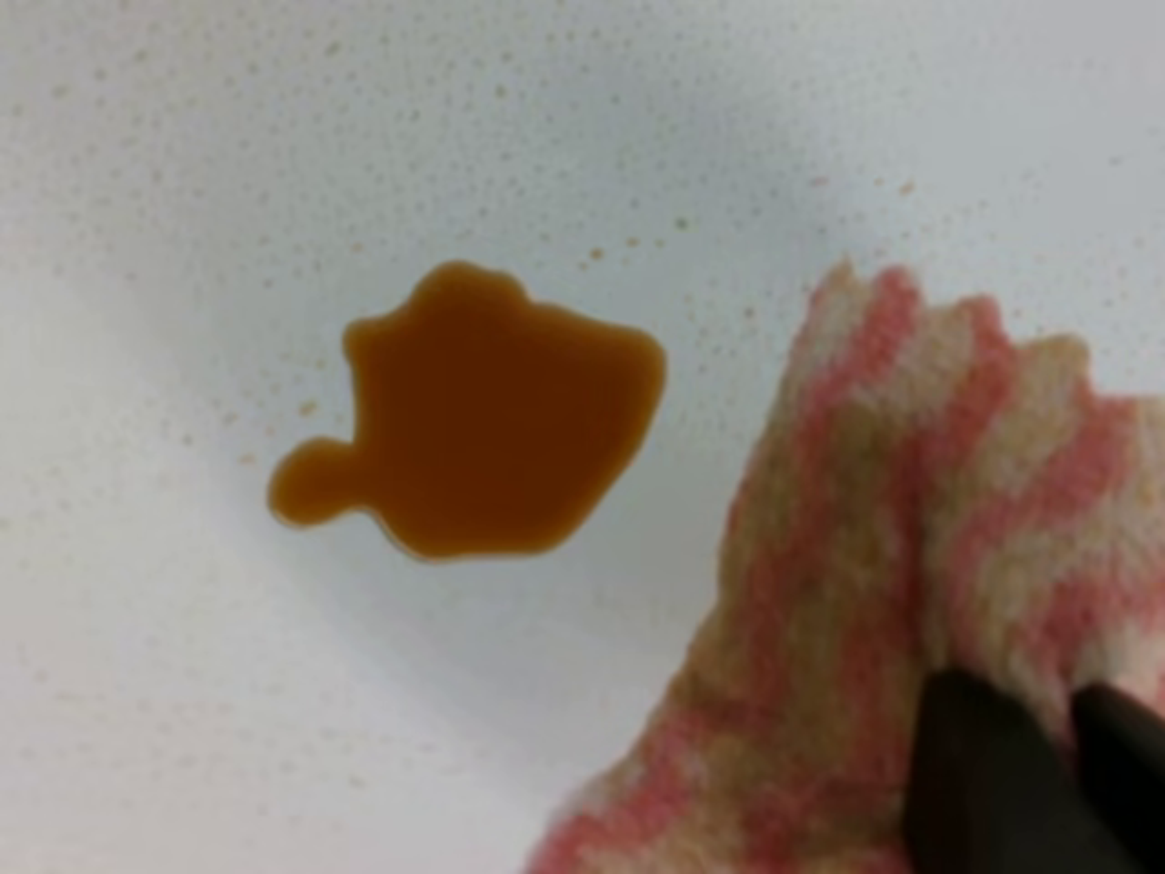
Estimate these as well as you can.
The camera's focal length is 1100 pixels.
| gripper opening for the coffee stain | 5.0 cm |
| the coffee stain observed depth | 19.8 cm |
